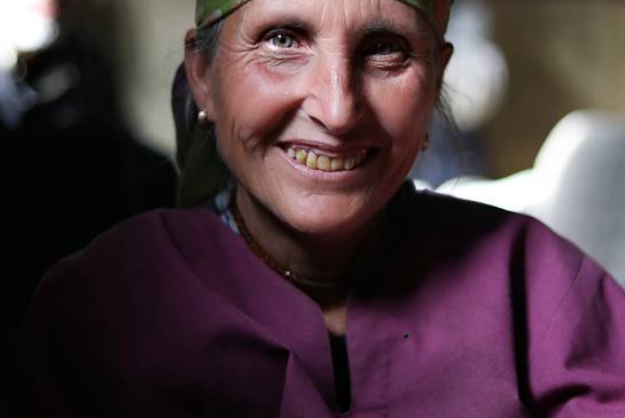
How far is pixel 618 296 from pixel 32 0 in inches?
100

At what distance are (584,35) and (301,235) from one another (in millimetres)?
4740

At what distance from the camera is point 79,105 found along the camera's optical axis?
3486 mm

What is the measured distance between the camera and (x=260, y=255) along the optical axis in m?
1.36

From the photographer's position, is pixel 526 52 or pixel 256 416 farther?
pixel 526 52

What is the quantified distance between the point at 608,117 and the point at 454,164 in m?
4.26

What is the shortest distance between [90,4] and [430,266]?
3.99 meters

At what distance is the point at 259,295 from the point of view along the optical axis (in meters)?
1.29

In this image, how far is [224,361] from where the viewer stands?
1.24m

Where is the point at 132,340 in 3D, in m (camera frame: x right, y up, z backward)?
(-0.18, -0.13, -1.24)

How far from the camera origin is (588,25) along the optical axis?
5790mm

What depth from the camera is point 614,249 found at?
11.0 ft

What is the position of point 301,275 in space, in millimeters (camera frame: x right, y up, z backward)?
(-13, -74, -1349)

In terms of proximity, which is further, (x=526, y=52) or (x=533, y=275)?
(x=526, y=52)

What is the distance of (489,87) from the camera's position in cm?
516

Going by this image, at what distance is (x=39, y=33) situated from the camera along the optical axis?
350cm

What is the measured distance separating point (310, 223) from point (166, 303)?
0.17 meters

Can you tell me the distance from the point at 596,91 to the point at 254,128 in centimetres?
484

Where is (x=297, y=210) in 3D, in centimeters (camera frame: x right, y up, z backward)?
(-2, 0, -126)

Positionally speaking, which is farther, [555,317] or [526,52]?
[526,52]

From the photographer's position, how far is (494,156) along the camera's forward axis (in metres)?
5.83
